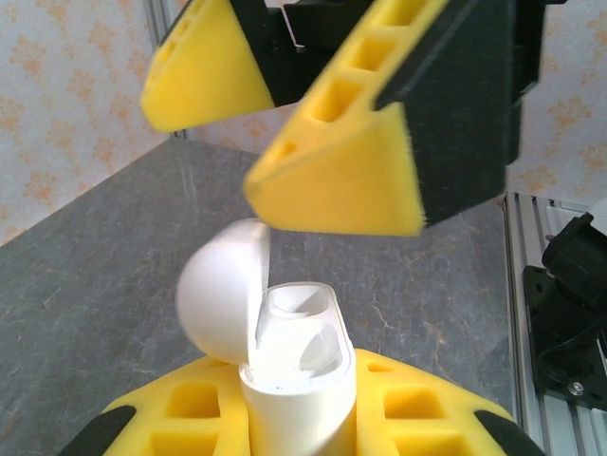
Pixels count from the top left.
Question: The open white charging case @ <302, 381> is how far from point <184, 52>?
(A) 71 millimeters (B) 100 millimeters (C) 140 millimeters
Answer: C

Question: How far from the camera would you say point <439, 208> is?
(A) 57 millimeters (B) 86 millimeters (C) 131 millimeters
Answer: B

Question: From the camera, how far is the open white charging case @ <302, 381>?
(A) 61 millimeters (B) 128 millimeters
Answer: A

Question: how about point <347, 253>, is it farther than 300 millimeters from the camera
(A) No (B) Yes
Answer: B

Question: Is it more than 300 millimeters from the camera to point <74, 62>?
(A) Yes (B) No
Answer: A

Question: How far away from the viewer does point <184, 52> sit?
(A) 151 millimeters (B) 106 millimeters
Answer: A

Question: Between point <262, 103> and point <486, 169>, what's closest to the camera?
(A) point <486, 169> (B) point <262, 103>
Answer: A

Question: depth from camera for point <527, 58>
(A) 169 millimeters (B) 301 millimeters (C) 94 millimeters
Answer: C

